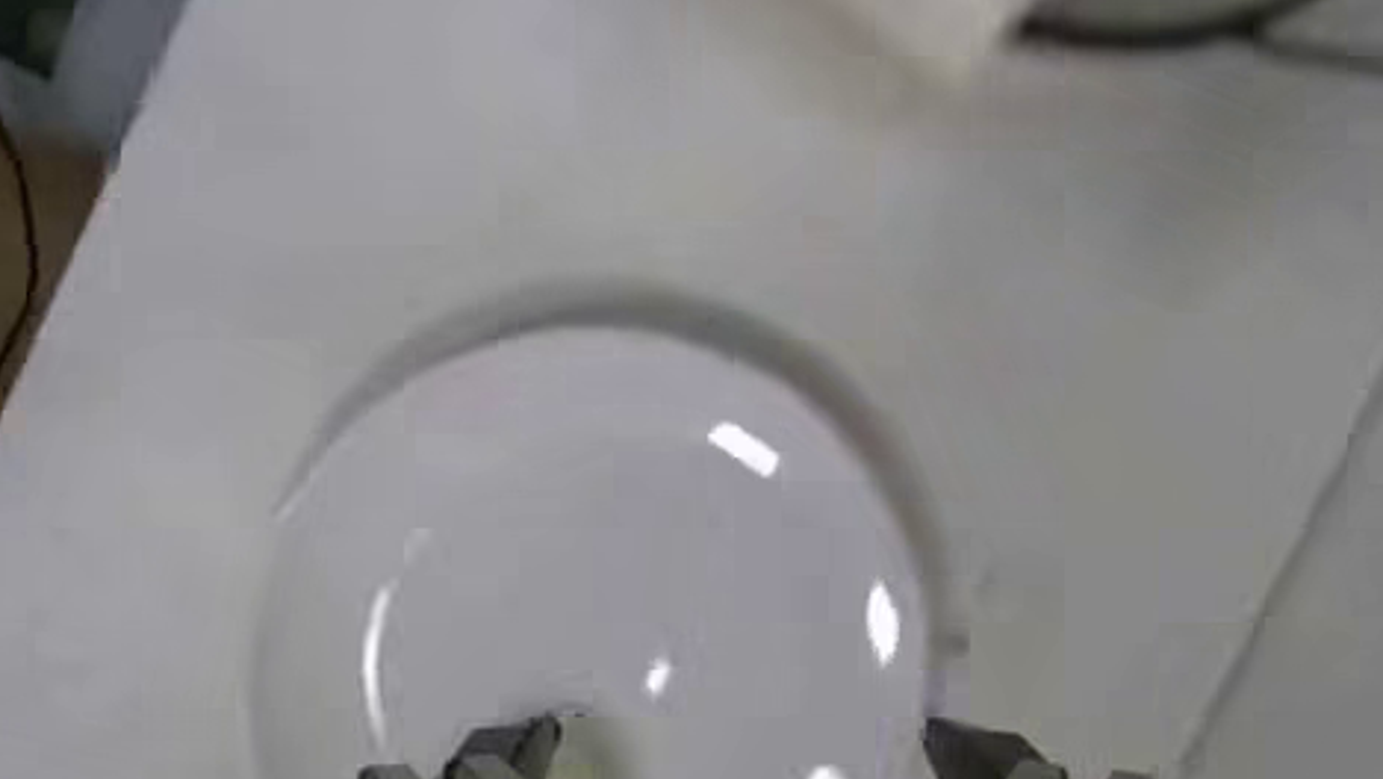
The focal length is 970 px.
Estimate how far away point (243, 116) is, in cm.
41.7
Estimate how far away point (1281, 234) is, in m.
0.48
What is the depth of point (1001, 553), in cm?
48.7
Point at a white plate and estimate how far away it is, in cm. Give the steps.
Position in the image: (591, 532)
Edges: (263, 625), (908, 555)
Apparent size = sqrt((908 - 263)^2 + (625 - 555)^2) = 649 px
Real size ≈ 29.0 cm
Depth = focal length * real size / apparent size = 970 * 29.0 / 649 = 43.3 cm
